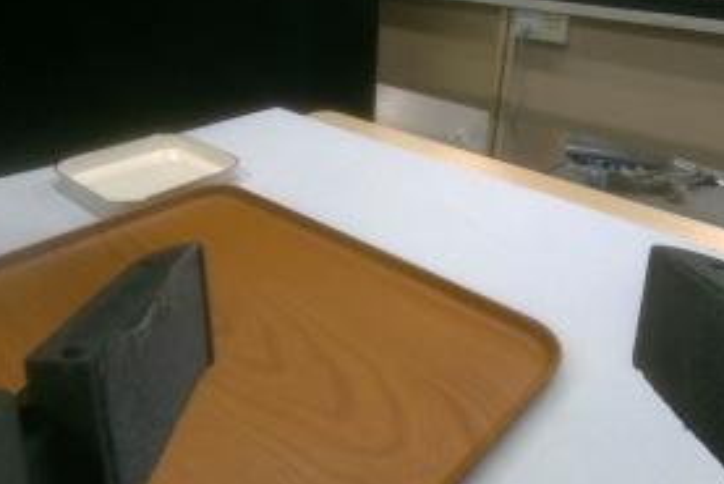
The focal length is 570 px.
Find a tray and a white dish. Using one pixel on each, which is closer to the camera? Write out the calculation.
Tray: pixel (377, 372), depth ≈ 34.6 cm
White dish: pixel (118, 176), depth ≈ 61.3 cm
Compare the depths: 34.6 < 61.3
Closer: tray
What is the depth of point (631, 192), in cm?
226.6
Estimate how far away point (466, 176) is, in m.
0.618
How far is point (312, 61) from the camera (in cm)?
95.9
